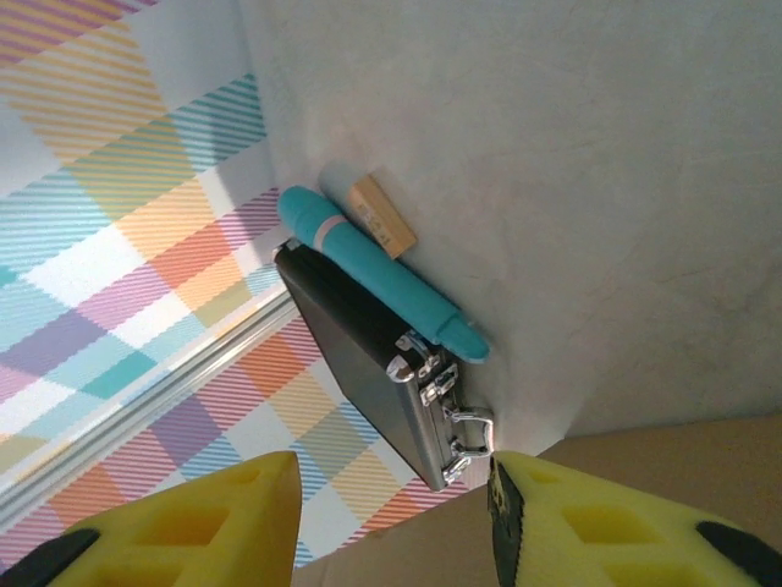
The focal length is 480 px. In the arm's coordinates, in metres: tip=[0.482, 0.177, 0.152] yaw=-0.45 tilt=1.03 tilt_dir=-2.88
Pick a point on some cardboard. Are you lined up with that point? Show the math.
Cardboard: at (721, 467)
Spot straight below the gripper: (767, 154)
Gap right in the image ≈ 0.069 m (measured parallel to the ground, though from here the point appears left of the landing spot)
Gap up in the image ≈ -0.106 m
Image right, in the arm's axes = (cos(yaw), sin(yaw)) = (cos(-0.45), sin(-0.45)) = (0.900, -0.435)
Image up, in the arm's axes = (-sin(yaw), cos(yaw)) = (0.435, 0.900)
Move = gap right * image right + gap up * image up = 0.069 * (0.900, -0.435) + (-0.106) * (0.435, 0.900) = (0.016, -0.125) m
New position = tip + move = (0.482, 0.177) + (0.016, -0.125) = (0.498, 0.052) m
Length of the move = sqrt(0.016^2 + (-0.125)^2) = 0.126 m
Lined up (within 0.02 m)? 0.126 >= 0.02, so no
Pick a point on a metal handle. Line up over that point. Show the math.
Metal handle: at (471, 415)
Spot straight below the gripper: (767, 154)
Gap right in the image ≈ -0.038 m
Gap up in the image ≈ -0.337 m
Image right, in the arm's axes = (cos(yaw), sin(yaw)) = (cos(-0.45), sin(-0.45)) = (0.900, -0.435)
Image up, in the arm's axes = (-sin(yaw), cos(yaw)) = (0.435, 0.900)
Move = gap right * image right + gap up * image up = -0.038 * (0.900, -0.435) + (-0.337) * (0.435, 0.900) = (-0.181, -0.287) m
New position = tip + move = (0.482, 0.177) + (-0.181, -0.287) = (0.301, -0.110) m
Length of the move = sqrt((-0.181)^2 + (-0.287)^2) = 0.339 m
Lined up already (within 0.02 m)? 0.339 >= 0.02, so no
